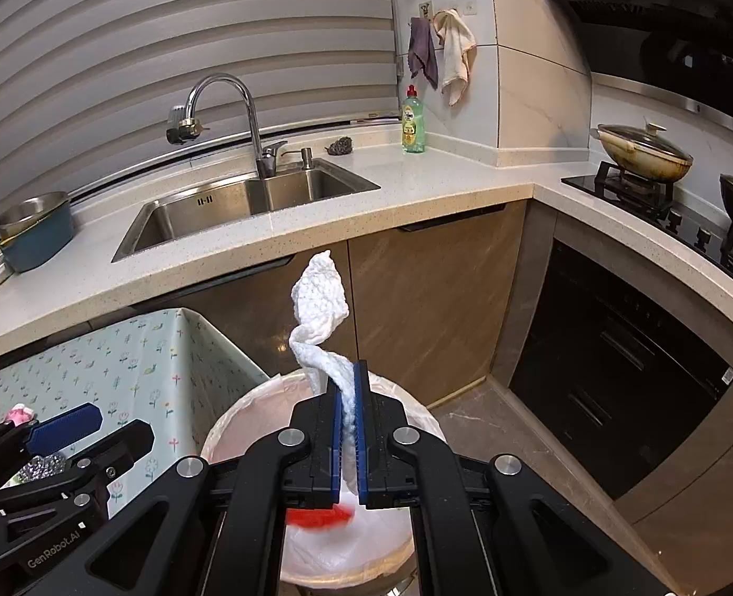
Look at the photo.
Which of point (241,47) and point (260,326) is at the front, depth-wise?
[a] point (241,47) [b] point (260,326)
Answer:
b
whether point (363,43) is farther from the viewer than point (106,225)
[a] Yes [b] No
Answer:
a
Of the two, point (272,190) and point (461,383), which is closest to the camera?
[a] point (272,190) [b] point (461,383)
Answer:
a
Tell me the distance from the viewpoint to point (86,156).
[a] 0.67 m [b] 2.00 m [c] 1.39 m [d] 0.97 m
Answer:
a
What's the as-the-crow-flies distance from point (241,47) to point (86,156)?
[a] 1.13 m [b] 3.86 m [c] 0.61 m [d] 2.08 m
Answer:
c
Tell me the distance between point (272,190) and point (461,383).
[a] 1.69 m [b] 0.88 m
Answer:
b
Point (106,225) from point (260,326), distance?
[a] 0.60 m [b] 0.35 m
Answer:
a
